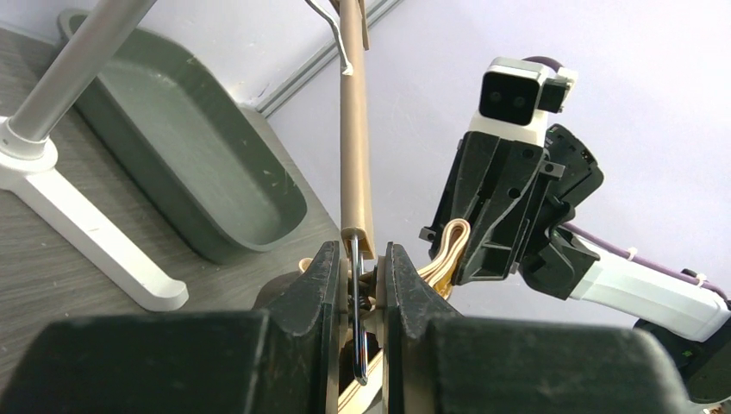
### How much distance separates the camera from the spot at pixel <590, 98>?
74.0cm.

### Is the spot at pixel <142, 250> less than 18cm from the camera?
No.

### I need the actual distance from the spot at pixel <560, 157> to the spot at pixel <211, 193>, not the on-screen one.
43.6cm.

### Find out if the spot at pixel <211, 193> is farther than 30cm from the camera
Yes.

### The spot at pixel <402, 67> — depth?
83.8cm.

### How far is the spot at pixel <334, 58> from me, looking through this camera?
87.5cm.

### Which is more close to camera, the spot at pixel <326, 179> or the spot at pixel <560, 157>?
The spot at pixel <560, 157>.

